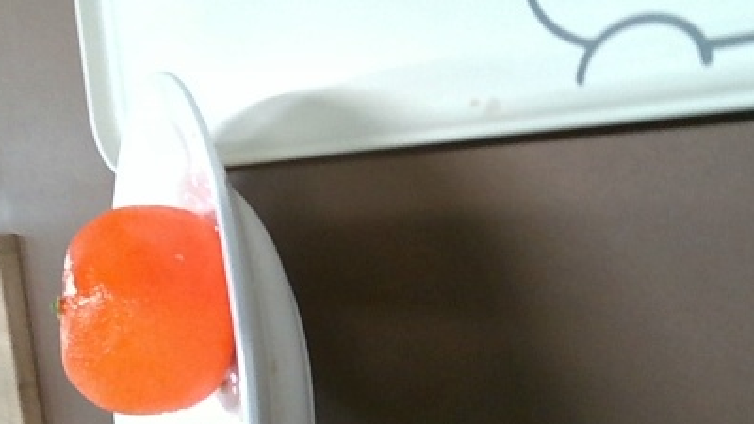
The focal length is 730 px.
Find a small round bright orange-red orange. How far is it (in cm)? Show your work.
Location: (144, 304)
Edge pixels: (139, 205), (151, 411)
Size in pixels = sqrt((151 - 139)**2 + (411 - 205)**2) = 206 px
Physical size ~ 6.4 cm
Distance = focal length * physical size / size in pixels = 730 * 6.4 / 206 = 22.7 cm
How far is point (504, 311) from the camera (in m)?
0.21
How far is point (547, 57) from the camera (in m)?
0.18
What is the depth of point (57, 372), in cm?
49.8
